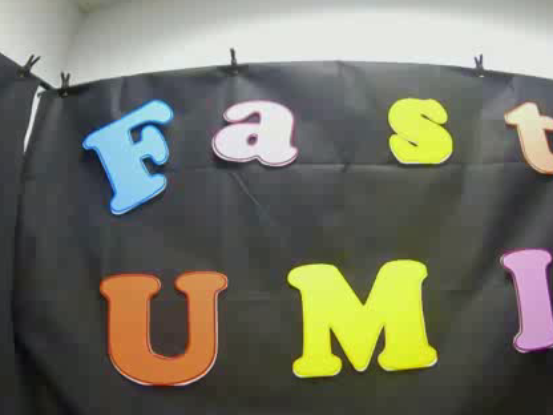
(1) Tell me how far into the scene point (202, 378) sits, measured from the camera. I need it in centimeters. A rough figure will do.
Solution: 84 centimetres.
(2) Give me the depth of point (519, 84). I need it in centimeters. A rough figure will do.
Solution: 116 centimetres.
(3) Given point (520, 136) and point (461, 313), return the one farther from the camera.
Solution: Point (520, 136).
